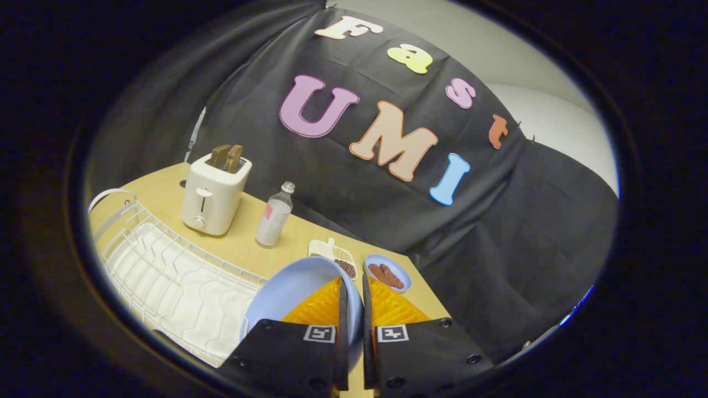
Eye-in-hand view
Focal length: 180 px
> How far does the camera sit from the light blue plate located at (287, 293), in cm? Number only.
19.8
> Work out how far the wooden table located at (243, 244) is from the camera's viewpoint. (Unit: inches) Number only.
14.4
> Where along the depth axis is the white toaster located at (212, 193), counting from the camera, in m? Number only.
0.263
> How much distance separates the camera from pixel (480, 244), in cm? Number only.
87.3
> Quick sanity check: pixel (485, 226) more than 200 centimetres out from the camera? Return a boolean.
false
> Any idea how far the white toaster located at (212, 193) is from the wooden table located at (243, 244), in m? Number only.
0.167
